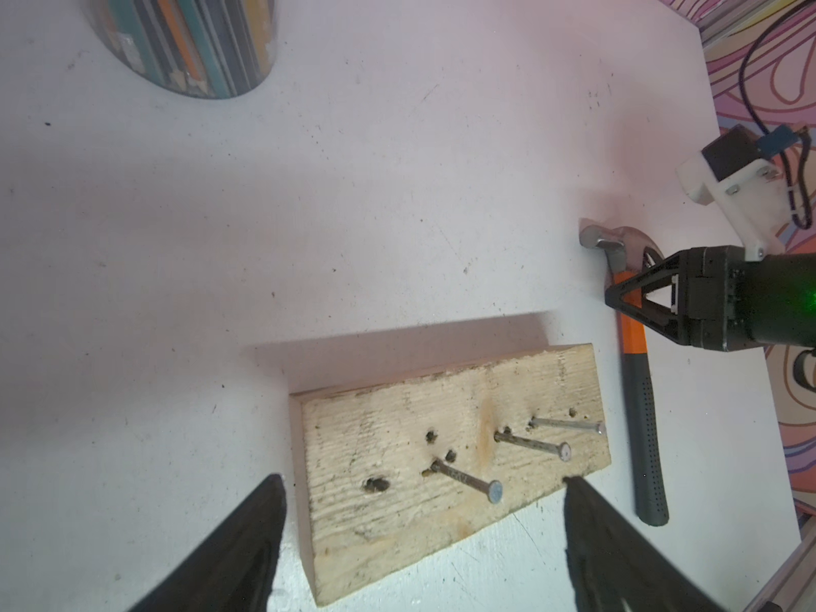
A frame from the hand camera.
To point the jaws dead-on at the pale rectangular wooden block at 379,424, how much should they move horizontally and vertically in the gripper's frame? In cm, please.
Move the gripper 1.9 centimeters to the left and 3.3 centimeters down.

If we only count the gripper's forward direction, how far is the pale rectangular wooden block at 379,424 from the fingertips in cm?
I'd say 5.7 centimeters.

